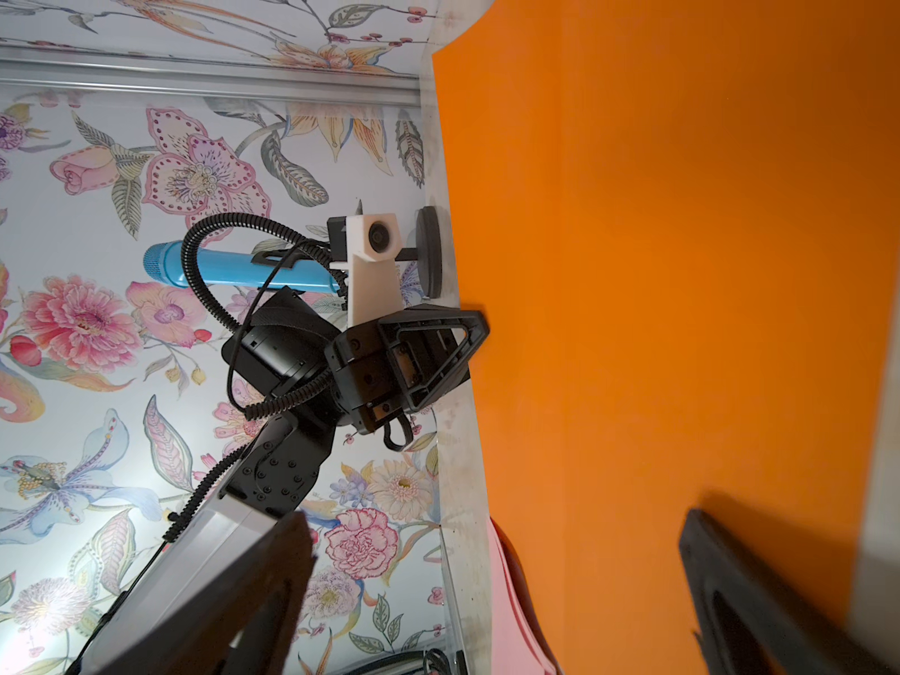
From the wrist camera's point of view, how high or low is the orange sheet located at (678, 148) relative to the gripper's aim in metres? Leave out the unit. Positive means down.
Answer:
-0.083
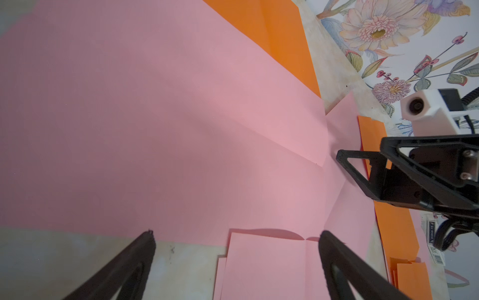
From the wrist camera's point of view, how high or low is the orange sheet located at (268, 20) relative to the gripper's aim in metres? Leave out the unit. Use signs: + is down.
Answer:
-0.129
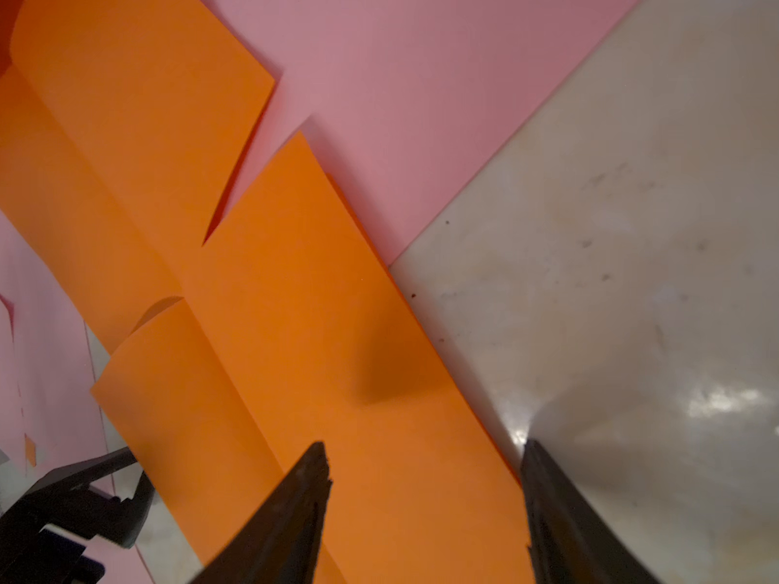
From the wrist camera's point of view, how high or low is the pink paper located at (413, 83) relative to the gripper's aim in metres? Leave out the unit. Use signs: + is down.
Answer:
-0.093
